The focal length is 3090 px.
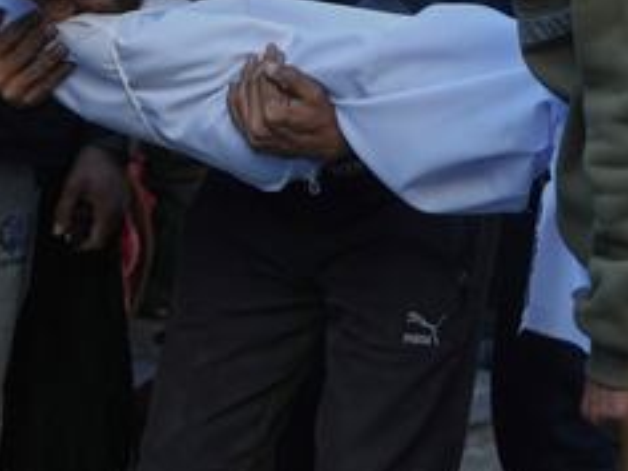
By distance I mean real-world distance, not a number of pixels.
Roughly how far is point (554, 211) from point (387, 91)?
0.35m

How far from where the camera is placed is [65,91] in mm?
5086

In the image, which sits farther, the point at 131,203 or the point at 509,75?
the point at 131,203

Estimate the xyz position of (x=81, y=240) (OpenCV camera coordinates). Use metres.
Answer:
(-0.43, 0.01, 5.71)

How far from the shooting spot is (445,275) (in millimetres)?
5141

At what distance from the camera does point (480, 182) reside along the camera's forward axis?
4.81 metres

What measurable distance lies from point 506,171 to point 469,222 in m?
0.41

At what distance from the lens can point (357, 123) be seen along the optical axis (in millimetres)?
4800

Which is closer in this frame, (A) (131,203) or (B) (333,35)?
(B) (333,35)

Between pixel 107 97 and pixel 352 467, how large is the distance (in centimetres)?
75

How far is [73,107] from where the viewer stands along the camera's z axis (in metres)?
5.11

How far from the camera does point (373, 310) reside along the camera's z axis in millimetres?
5133

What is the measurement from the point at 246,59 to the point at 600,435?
1.05 meters

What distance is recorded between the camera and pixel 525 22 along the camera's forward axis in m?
4.47

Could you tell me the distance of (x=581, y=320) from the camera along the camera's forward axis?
4179mm

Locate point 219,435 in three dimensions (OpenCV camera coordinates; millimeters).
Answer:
(-160, 339, 5264)

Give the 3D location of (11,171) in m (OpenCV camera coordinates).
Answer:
(-0.55, -0.11, 5.57)

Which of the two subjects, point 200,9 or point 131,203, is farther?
point 131,203

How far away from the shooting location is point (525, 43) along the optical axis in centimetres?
450

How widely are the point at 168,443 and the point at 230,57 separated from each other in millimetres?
787

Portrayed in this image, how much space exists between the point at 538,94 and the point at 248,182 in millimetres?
541
